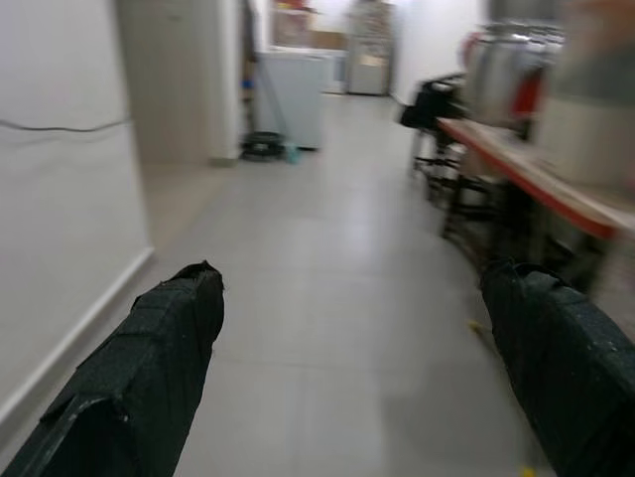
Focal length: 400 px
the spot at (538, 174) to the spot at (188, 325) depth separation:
76.0 cm
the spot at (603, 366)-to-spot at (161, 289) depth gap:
2.7 cm
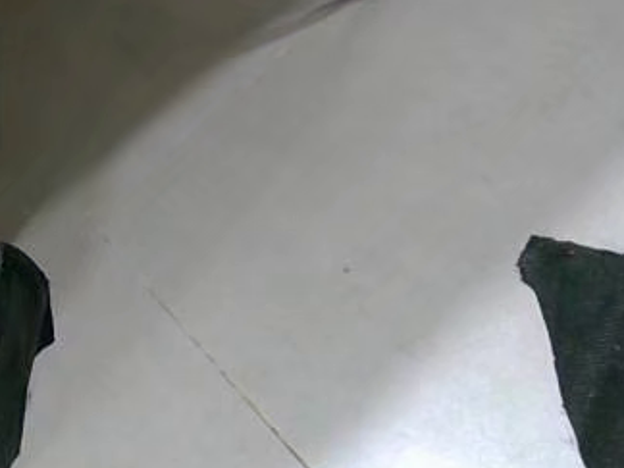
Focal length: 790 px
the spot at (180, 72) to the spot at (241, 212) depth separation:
15.7 cm
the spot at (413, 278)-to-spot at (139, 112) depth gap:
23.5 cm
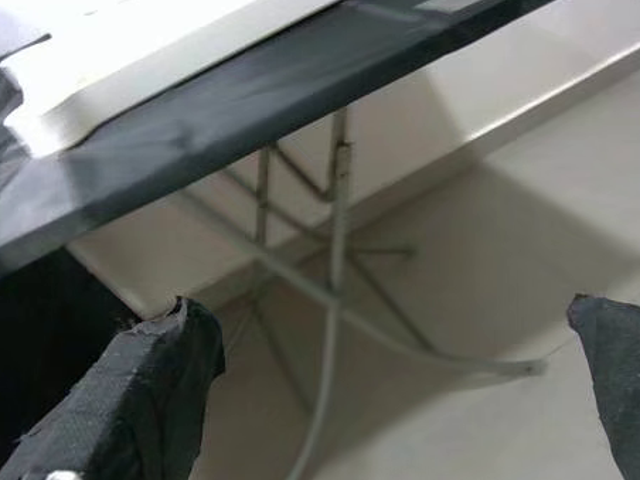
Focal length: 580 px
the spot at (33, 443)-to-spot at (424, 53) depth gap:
38.4 cm
